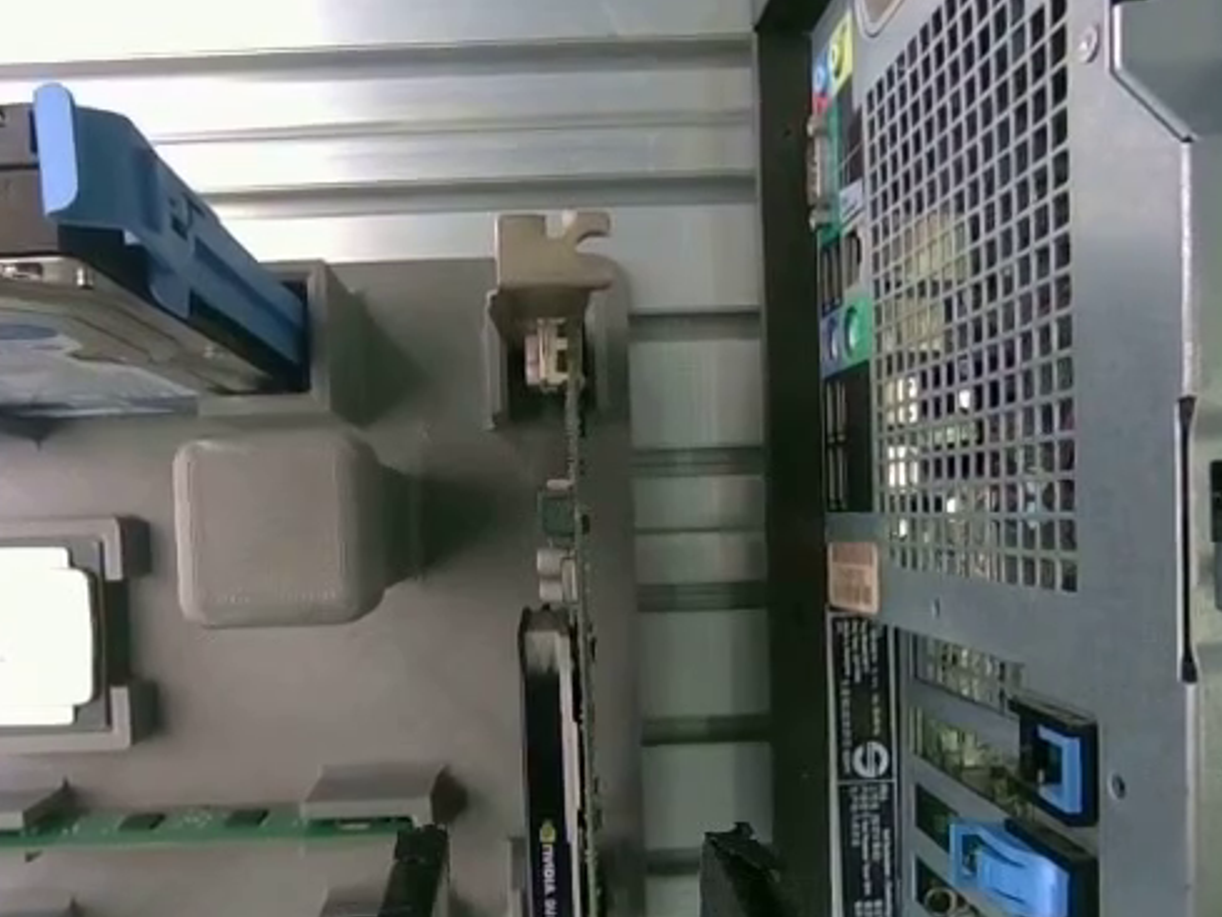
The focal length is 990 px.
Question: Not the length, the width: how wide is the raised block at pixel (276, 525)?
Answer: From the image, the width of the raised block at pixel (276, 525) is estimated at 1.2 in.

